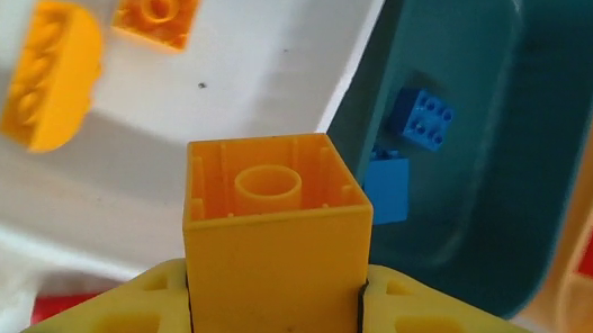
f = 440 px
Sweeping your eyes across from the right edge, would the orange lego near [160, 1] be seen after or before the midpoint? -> After
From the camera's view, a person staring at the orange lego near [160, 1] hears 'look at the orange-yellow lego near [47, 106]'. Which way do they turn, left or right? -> Left
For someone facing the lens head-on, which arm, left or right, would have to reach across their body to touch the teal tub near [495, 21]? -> Right
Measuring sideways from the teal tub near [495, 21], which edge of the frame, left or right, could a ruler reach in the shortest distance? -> Right
